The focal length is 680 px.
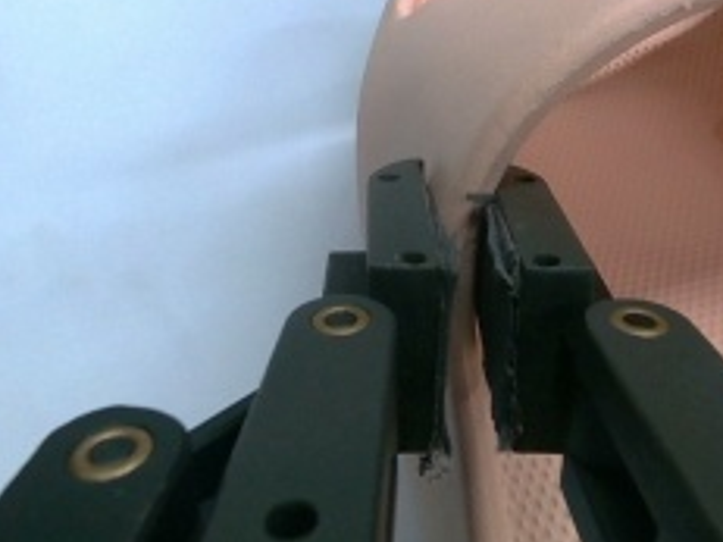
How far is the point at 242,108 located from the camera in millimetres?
236

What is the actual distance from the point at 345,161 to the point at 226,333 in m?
0.071

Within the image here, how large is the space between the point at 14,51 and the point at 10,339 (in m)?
0.113

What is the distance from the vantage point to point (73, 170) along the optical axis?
0.719ft

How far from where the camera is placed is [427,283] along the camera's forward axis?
0.082m

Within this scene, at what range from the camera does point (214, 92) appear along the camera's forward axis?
23.9cm

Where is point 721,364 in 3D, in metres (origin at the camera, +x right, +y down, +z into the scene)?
(0.036, 0.010, 0.067)

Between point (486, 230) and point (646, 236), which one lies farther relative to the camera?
point (646, 236)

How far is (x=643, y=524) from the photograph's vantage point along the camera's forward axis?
2.69 inches

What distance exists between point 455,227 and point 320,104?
0.498 ft

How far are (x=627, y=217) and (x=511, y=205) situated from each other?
0.103m

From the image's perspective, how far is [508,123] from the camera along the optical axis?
9.7 cm

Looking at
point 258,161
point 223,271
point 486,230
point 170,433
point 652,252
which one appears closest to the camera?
point 170,433

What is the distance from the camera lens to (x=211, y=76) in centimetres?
24.3

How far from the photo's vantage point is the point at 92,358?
0.620ft

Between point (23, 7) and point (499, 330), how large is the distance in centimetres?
24.4

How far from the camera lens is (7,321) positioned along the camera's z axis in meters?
0.194

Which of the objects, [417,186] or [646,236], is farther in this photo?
[646,236]

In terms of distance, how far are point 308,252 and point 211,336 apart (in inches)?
1.51

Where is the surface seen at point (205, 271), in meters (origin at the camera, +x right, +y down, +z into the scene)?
(-0.046, 0.000, 0.204)

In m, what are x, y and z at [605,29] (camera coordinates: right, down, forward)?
(0.034, -0.034, 0.091)

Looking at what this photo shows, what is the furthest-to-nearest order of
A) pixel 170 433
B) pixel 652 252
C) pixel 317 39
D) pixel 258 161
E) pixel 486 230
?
pixel 317 39
pixel 258 161
pixel 652 252
pixel 486 230
pixel 170 433

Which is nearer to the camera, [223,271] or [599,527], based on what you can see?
[599,527]
